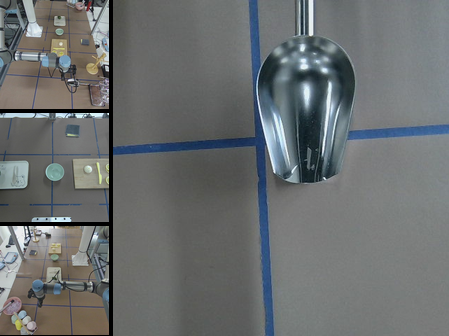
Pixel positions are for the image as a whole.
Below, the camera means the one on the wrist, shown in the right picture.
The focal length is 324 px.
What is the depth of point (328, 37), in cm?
35.8
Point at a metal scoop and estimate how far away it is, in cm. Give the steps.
Position in the image: (305, 118)
Endpoints: (256, 91), (354, 91)
Apparent span = 354 - 256 = 98 px
True span ≈ 9.6 cm
Depth = focal length × true span / apparent span = 324 × 9.6 / 98 = 31.7 cm
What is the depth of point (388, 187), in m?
0.347
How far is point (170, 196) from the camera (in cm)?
37.1
